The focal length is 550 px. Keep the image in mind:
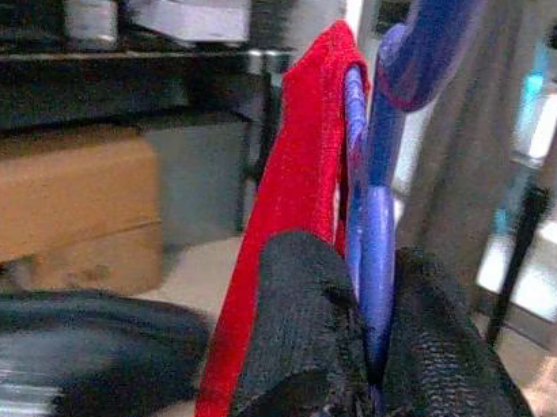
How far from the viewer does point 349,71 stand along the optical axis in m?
0.127

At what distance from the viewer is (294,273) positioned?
7.5cm

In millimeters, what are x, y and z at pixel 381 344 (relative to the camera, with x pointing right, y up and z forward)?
(14, -18, 72)

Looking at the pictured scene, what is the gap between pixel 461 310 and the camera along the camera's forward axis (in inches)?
2.87

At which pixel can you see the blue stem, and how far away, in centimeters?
[443,2], 5.9 centimeters

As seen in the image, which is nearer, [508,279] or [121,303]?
[121,303]

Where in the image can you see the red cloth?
[299,154]

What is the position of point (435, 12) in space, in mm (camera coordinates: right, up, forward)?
(17, 22, 60)

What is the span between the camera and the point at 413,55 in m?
0.064

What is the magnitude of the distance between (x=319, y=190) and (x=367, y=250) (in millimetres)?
36

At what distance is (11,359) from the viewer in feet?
0.476

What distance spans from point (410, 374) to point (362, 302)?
0.015m

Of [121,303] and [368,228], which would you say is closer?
[368,228]

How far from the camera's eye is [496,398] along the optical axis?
0.061m

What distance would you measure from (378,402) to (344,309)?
12mm

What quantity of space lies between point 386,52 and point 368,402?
0.043 meters

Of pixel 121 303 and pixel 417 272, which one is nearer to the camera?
pixel 417 272

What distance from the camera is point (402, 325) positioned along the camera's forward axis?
7.1cm

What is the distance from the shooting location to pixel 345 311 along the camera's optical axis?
6.8 cm
